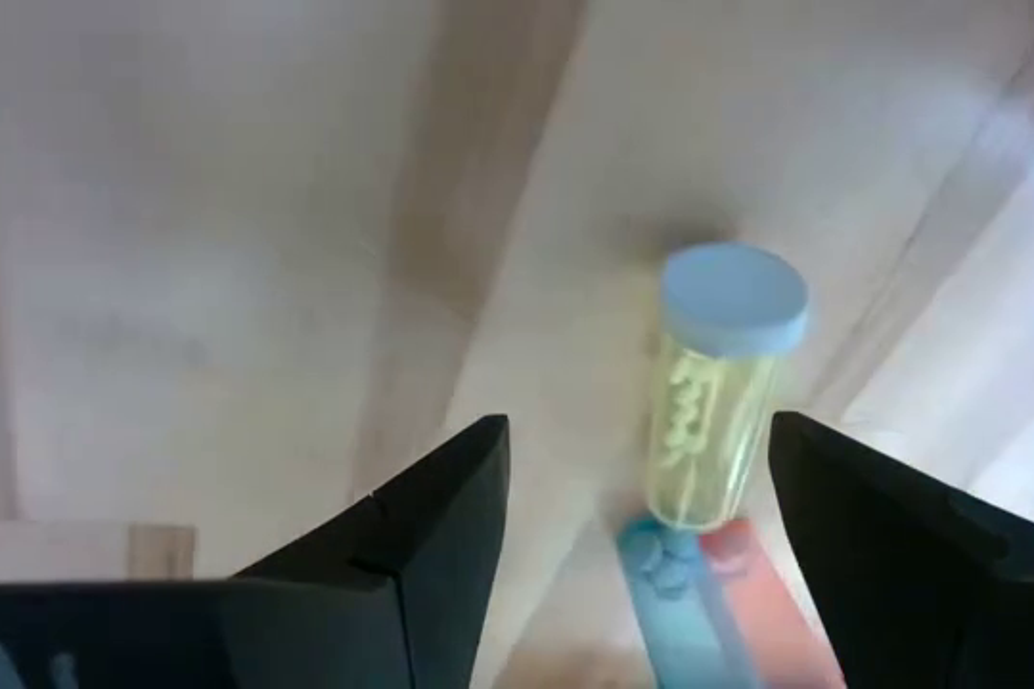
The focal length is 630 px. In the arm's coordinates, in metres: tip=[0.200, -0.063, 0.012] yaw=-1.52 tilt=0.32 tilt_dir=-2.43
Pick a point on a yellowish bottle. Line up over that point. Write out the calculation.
Yellowish bottle: pixel (734, 289)
Spot straight below the gripper: (622, 356)
Error right in the image ≈ 0.015 m
Error up in the image ≈ 0.023 m
Image right, in the arm's axes = (cos(yaw), sin(yaw)) = (cos(-1.52), sin(-1.52)) = (0.051, -0.999)
Image up, in the arm's axes = (-sin(yaw), cos(yaw)) = (0.999, 0.051)
Move = error right × image right + error up × image up = 0.015 × (0.051, -0.999) + 0.023 × (0.999, 0.051) = (0.024, -0.014) m
Target = tip + move = (0.200, -0.063) + (0.024, -0.014) = (0.224, -0.077) m
Length of the move = √(0.024² + (-0.014)²) = 0.028 m
Lined up before moving (within 0.02 m)? 0.028 ≥ 0.02, so no
